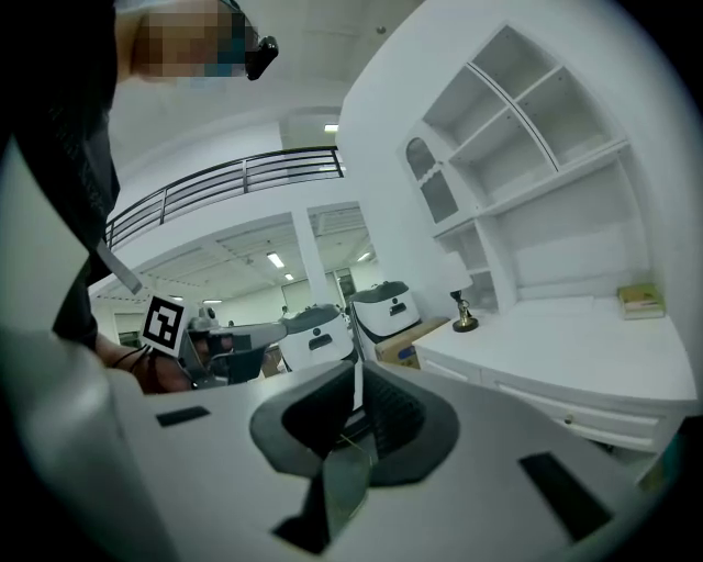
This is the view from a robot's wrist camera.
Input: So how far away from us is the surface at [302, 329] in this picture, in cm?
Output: The camera is 108.4 cm from the surface at [302, 329].
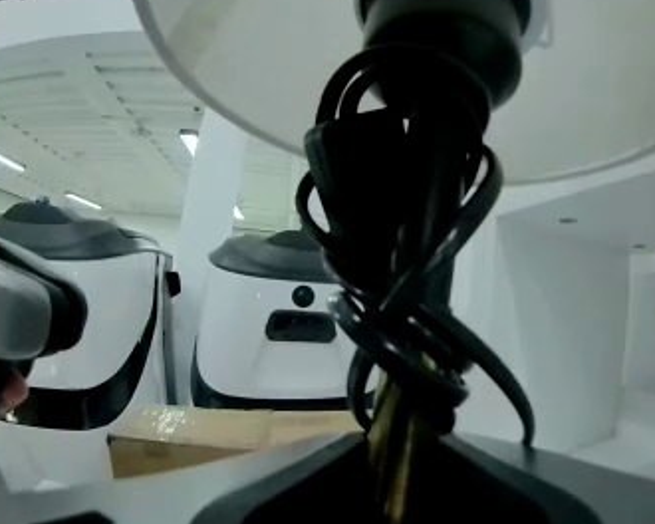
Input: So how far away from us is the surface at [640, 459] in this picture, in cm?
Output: The camera is 16.1 cm from the surface at [640, 459].
